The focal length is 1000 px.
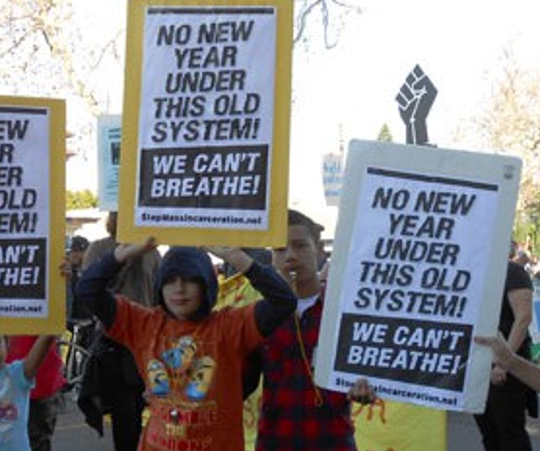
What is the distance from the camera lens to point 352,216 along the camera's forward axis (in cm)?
354

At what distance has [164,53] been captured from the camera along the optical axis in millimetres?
3625

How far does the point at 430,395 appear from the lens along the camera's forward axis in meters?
3.44

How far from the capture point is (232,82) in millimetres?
3611

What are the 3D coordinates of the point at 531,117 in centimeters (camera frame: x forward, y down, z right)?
(3834, -397, 970)

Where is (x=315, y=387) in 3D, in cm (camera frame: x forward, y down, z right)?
(365, 59, 17)

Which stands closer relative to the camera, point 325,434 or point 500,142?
point 325,434

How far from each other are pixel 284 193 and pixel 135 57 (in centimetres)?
73

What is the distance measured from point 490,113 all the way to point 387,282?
1468 inches

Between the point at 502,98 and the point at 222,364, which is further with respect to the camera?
the point at 502,98

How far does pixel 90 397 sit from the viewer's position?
6.61 m

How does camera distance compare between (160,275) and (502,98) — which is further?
(502,98)

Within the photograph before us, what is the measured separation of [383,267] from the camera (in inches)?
139

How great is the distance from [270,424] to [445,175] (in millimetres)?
1085

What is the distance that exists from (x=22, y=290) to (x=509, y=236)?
183 centimetres

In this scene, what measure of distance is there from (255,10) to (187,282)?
990 mm

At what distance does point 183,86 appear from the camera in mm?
3621

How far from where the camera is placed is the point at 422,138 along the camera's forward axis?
7185 millimetres

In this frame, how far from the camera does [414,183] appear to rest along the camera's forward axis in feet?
11.6

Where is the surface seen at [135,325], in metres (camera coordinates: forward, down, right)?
(3.70, 0.37, -0.50)

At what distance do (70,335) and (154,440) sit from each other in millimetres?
7430
